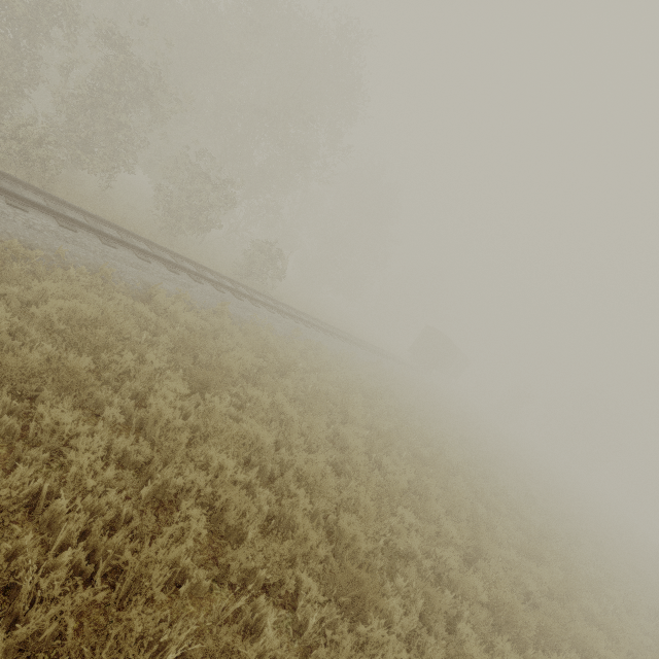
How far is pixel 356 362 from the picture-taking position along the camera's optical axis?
19.6 m

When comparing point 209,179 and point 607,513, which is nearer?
point 209,179

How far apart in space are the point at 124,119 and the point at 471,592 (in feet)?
61.1

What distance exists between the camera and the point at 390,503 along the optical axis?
7074 mm

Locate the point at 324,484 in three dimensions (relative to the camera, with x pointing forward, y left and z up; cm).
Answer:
(581, 8, -273)

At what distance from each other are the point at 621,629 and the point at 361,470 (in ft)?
25.6

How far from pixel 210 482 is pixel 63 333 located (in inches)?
145

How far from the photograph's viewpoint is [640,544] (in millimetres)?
24938

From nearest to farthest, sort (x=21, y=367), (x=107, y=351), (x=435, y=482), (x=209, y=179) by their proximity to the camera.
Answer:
(x=21, y=367)
(x=107, y=351)
(x=435, y=482)
(x=209, y=179)

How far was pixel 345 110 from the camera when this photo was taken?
24.9 meters

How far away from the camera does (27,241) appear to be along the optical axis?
22.7 feet

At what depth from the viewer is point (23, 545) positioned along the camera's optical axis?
269 cm

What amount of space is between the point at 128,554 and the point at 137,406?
300 cm

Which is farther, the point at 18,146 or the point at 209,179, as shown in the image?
the point at 209,179

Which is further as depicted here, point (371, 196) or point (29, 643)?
point (371, 196)

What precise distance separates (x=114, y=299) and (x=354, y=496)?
271 inches

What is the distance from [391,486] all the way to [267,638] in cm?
507

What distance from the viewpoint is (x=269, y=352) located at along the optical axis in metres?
10.2

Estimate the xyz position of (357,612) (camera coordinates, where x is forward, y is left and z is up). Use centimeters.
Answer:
(442, -38, -379)

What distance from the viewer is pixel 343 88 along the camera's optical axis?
23172mm

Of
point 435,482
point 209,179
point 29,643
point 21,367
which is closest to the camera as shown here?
point 29,643
